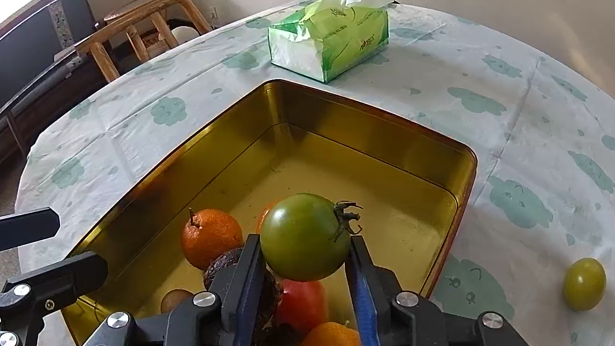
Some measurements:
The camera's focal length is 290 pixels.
To grasp the green tomato at (304, 239), the gripper must open about three centimetres.
The range from the camera to the gold tin tray is twenty-six centimetres.
Seen from the camera, the green tomato at (304, 239) lies at a depth of ten centimetres.
